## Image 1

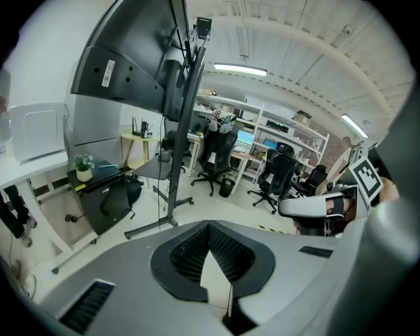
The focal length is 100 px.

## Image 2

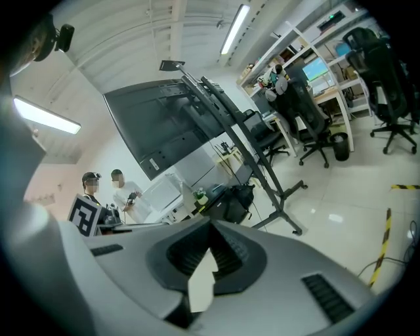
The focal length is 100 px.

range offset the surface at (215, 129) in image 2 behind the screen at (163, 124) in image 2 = 0.15 m
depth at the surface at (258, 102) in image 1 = 2.89 m
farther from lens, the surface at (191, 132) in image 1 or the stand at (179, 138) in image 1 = The surface at (191, 132) in image 1
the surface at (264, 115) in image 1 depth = 2.49 m
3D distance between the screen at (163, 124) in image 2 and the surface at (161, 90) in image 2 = 0.21 m
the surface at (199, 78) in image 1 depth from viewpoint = 0.65 m
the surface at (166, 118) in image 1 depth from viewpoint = 1.86 m
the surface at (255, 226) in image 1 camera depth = 1.25 m
